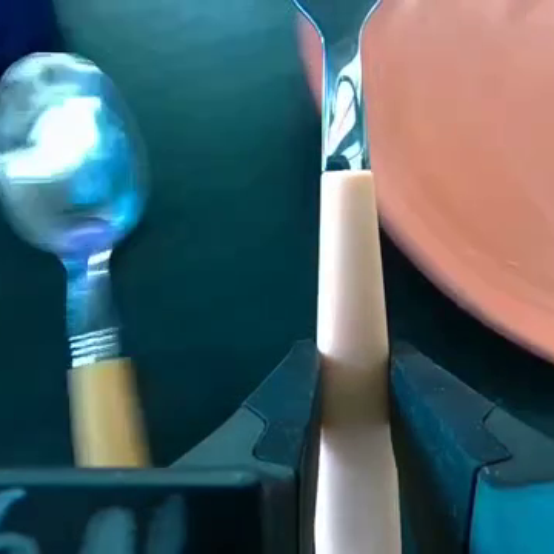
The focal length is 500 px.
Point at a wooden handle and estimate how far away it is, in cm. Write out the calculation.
Position in the image: (105, 410)
Edge pixels: (71, 422), (141, 411)
Apparent span = √((141 − 71)² + (422 − 411)²) = 71 px
Physical span ≈ 1.9 cm
Depth = focal length × physical span / apparent span = 500 × 1.9 / 71 = 13.4 cm
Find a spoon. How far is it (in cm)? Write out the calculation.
Position in the image: (60, 136)
Edge pixels: (61, 53), (74, 450)
Apparent span = √((74 − 61)² + (450 − 53)²) = 397 px
Physical span ≈ 12.2 cm
Depth = focal length × physical span / apparent span = 500 × 12.2 / 397 = 15.4 cm
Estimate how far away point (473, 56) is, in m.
0.201
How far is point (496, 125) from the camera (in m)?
0.192
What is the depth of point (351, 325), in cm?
9.7
